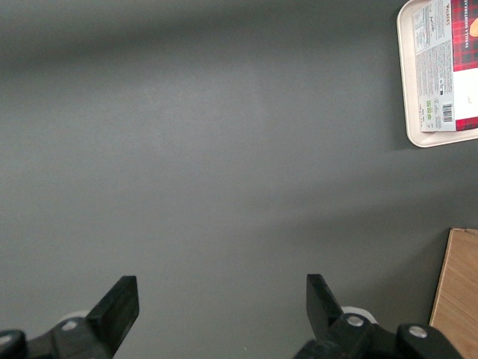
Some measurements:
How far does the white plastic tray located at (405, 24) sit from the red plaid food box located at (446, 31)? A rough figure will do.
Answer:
Measured in 3D, the distance from the red plaid food box located at (446, 31) to the white plastic tray located at (405, 24) is 9 cm.
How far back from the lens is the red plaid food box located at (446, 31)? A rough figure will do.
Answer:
The image puts the red plaid food box located at (446, 31) at a depth of 42 cm.
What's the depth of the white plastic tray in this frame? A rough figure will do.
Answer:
Along the camera's viewing axis, the white plastic tray is 49 cm out.
